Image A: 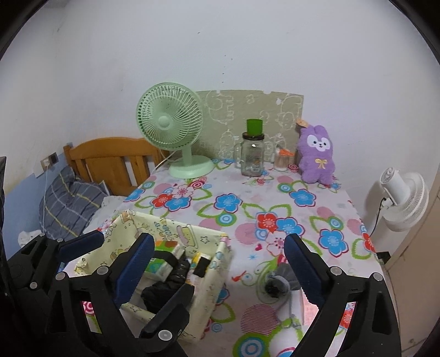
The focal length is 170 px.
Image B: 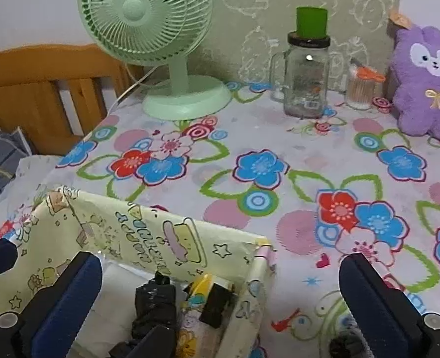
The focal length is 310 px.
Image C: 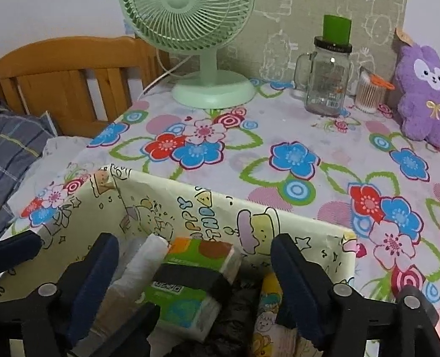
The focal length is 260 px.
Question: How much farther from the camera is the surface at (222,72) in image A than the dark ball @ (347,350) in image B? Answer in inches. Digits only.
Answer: 12.7

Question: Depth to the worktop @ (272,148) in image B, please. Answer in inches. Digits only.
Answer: 17.6

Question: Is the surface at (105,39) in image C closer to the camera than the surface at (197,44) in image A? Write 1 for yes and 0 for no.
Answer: 0

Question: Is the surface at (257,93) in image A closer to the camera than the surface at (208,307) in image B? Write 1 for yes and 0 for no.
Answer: 0

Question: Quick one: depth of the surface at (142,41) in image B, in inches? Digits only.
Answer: 16.1

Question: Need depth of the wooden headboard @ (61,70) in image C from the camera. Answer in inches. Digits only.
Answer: 26.3

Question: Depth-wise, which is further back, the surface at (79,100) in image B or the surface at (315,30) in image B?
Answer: surface at (79,100) in image B

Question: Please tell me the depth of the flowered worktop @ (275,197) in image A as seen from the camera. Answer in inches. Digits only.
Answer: 17.9

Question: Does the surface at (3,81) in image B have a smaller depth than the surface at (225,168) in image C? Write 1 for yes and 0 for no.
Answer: 0

